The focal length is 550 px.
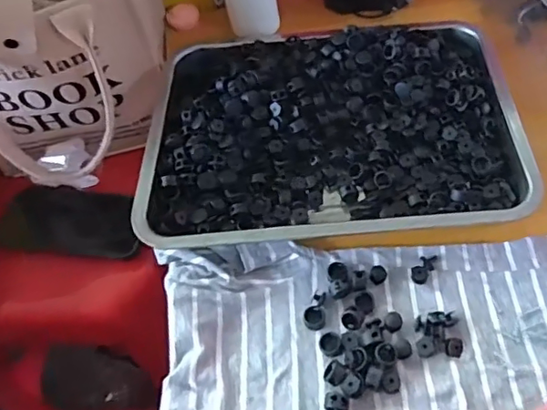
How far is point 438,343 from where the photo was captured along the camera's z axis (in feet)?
1.352

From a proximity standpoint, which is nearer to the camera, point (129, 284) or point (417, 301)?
point (417, 301)

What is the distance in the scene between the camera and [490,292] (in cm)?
43.2

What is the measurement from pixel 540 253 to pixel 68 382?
753mm

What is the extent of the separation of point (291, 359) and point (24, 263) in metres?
0.369

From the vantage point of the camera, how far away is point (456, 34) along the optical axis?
0.560m

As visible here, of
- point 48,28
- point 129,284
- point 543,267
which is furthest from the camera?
point 129,284

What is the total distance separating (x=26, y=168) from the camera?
57.0 cm

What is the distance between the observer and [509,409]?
0.388 meters

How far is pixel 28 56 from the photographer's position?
1.728ft

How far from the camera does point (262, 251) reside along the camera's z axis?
47.9 centimetres

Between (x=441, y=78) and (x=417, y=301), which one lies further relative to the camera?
(x=441, y=78)

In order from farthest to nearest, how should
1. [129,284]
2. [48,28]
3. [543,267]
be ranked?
[129,284] > [48,28] > [543,267]

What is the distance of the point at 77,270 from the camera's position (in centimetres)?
66.5

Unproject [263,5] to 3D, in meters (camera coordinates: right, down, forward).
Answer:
(-0.012, -0.227, 0.602)

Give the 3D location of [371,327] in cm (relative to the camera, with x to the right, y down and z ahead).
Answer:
(7.7, 9.3, 43.0)

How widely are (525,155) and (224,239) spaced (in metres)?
0.268

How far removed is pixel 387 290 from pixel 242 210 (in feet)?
0.479

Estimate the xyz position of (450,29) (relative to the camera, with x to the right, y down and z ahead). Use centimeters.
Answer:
(19.2, -19.0, 56.0)

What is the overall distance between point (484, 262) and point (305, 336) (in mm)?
158

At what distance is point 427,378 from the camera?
409 millimetres

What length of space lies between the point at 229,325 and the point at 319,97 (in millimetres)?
229

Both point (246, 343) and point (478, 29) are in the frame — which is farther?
point (478, 29)
